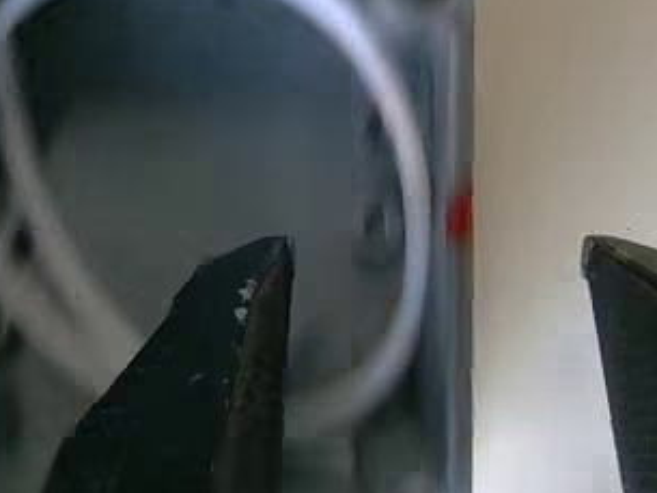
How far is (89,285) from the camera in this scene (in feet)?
0.367

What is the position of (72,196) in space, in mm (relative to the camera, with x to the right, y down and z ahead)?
(-36, -7, 121)

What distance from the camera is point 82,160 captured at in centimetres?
12.1

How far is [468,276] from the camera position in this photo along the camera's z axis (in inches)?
3.74

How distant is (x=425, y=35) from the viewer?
0.311 feet

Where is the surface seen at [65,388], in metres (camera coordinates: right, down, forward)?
(-0.034, 0.018, 0.111)

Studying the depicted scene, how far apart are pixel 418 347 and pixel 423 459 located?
13 mm

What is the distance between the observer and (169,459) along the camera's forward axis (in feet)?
0.207

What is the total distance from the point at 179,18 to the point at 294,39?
16 mm

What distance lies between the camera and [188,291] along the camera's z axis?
0.080 m

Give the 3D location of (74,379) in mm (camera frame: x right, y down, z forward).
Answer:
(-33, 17, 111)

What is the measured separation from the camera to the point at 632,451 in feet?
0.283

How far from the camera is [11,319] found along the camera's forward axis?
0.111m

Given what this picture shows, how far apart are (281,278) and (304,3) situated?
3.7 centimetres

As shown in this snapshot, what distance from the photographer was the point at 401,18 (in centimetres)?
9.2
